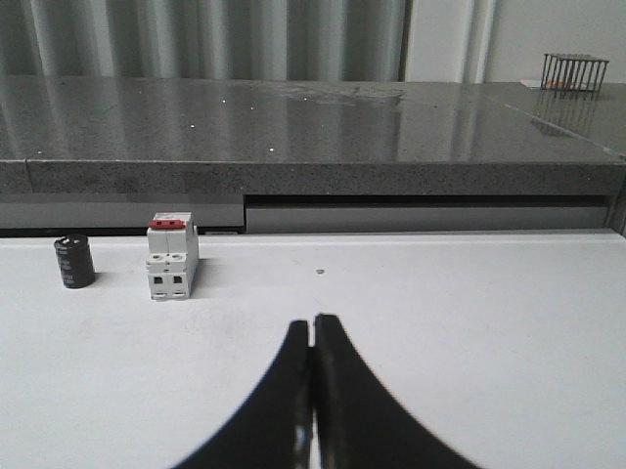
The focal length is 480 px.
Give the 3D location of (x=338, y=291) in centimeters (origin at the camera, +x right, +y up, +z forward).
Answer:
(2.9, -6.9, 48.1)

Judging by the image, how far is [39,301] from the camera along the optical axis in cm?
45.5

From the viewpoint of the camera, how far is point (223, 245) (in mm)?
562

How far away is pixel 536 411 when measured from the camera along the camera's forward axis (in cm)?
34.6

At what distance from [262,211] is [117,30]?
26.72 inches

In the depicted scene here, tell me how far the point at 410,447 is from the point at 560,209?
62.7cm

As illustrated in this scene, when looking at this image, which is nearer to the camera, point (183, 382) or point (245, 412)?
point (245, 412)

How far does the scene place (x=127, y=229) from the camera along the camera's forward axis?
57.7 centimetres

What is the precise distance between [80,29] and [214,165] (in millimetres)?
709

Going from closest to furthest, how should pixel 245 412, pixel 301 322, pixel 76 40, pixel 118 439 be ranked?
pixel 245 412 < pixel 301 322 < pixel 118 439 < pixel 76 40

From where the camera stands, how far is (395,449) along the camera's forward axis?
0.06 metres

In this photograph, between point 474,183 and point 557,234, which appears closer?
point 474,183

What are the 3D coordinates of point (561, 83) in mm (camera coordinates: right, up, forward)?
(557, 309, 1074)

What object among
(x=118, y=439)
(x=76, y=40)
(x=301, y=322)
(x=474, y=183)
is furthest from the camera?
(x=76, y=40)

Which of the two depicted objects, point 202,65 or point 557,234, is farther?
point 202,65

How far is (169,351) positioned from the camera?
39.4cm

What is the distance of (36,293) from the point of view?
1.530 feet

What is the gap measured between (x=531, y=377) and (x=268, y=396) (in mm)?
360

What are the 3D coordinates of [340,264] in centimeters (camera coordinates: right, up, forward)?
(3.4, -4.6, 53.1)

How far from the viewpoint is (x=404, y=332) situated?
1.393 ft

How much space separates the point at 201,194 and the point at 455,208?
310mm

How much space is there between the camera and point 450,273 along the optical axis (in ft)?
1.70

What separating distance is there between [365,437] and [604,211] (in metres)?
0.66
